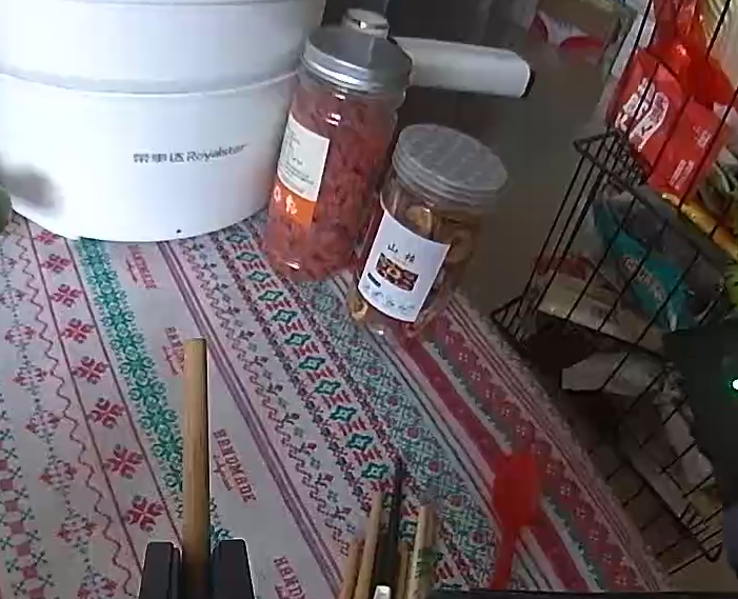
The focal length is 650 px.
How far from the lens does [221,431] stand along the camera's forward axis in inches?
12.37

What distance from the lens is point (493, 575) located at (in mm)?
297

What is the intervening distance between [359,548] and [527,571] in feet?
0.303

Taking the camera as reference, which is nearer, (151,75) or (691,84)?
(151,75)

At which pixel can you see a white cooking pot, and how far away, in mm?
(134, 108), 313 mm

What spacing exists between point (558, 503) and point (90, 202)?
0.318 m

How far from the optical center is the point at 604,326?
1.769ft

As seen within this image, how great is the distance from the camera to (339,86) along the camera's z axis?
32.9 centimetres

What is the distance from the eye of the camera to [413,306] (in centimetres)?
37.0

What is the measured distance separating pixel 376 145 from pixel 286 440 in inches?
6.64

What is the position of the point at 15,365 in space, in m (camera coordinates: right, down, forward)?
(-0.185, 0.032, 0.302)

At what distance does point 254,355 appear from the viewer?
357mm

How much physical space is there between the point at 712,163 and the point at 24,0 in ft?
1.431

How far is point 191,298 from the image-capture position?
373 mm

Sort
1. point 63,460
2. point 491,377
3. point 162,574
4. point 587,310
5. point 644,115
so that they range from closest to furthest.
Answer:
point 162,574, point 63,460, point 491,377, point 644,115, point 587,310

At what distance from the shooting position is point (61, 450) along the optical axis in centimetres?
27.8

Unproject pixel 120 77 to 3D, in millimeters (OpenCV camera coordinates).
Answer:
(-119, -117, 299)

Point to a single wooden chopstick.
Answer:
(194, 424)

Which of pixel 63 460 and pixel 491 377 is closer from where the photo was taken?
pixel 63 460
